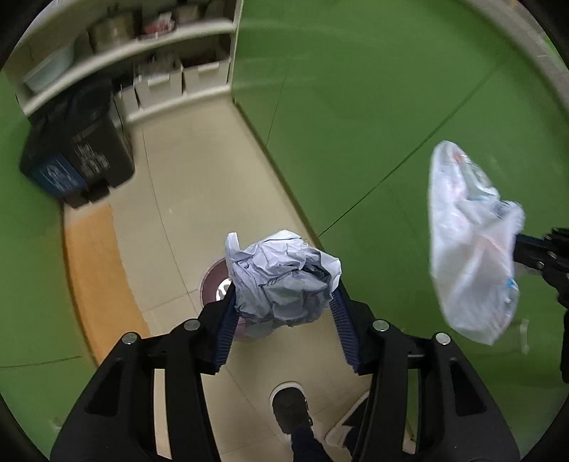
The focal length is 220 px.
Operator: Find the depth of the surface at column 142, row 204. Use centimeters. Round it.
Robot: Around 69 cm.
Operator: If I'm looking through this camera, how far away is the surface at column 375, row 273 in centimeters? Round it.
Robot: It's about 52 cm away.
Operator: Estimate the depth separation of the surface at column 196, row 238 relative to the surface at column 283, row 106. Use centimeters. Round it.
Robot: Roughly 12 cm.
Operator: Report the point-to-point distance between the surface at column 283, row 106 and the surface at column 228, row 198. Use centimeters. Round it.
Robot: My estimate is 38 cm.
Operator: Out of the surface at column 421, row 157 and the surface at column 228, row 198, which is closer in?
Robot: The surface at column 421, row 157 is closest.
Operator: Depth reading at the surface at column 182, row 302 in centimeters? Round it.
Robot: Roughly 62 cm.
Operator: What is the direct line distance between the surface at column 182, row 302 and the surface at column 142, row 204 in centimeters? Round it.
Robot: roughly 39 cm
